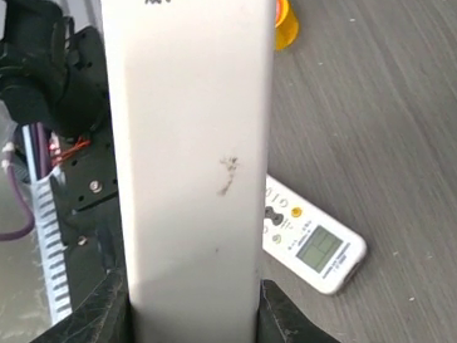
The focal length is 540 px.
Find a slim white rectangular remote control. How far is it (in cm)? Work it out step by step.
Position in the image: (314, 245)
Edges: (283, 264), (319, 210)
Size in pixels = sqrt((319 - 283)^2 + (264 - 210)^2) = 65 px
True size: about 4.8 cm
Depth = focal length * true size / size in pixels = 540 * 4.8 / 65 = 39.9 cm
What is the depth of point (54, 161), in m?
0.556
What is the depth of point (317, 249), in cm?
39.9
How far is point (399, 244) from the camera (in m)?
0.397
